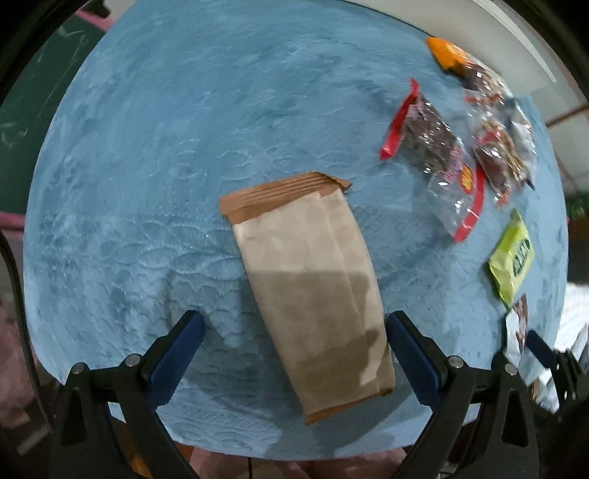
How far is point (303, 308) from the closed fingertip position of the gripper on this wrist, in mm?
43

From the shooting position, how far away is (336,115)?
0.103 m

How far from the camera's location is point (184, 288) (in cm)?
10.1

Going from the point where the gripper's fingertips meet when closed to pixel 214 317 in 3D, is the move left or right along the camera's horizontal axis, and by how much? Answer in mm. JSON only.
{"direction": "left", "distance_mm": 37}

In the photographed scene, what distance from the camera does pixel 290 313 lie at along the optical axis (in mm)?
89

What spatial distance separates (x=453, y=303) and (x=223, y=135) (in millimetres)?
152

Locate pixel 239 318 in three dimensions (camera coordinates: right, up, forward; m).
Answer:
(-0.025, -0.032, 0.100)

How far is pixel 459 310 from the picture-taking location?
0.097 meters

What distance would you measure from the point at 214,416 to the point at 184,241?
95mm

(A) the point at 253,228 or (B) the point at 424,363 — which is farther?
(A) the point at 253,228

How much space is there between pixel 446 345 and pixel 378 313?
5.4 cm

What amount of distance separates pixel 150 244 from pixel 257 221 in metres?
0.062

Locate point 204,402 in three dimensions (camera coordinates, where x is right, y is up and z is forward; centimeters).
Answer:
(-4.7, -8.1, 9.4)

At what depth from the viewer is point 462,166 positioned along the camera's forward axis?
0.098 meters

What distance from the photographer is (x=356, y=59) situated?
3.93 inches

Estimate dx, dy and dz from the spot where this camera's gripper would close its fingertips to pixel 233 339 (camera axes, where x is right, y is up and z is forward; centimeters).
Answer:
(-2.8, -0.8, -3.2)

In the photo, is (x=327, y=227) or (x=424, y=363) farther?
(x=327, y=227)

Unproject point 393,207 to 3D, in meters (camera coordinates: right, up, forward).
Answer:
(0.047, 0.020, 0.098)

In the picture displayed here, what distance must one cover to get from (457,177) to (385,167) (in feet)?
0.155

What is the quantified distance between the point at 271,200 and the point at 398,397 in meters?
0.124

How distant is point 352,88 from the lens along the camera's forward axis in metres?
0.103

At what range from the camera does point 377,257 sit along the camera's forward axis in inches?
3.87

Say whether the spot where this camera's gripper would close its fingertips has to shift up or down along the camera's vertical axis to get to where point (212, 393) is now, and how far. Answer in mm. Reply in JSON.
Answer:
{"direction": "down", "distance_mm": 39}

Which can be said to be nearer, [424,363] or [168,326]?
[424,363]

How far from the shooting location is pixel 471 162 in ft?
0.324
